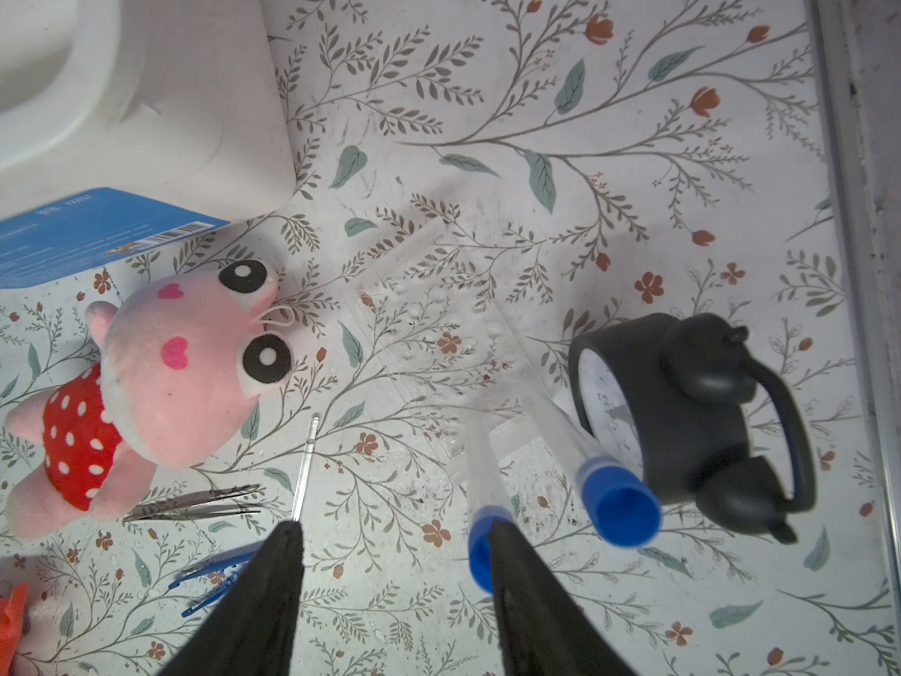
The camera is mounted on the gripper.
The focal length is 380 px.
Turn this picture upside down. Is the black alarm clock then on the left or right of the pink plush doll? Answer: left
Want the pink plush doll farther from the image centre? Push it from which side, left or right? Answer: right
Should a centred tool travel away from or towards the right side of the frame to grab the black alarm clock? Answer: towards
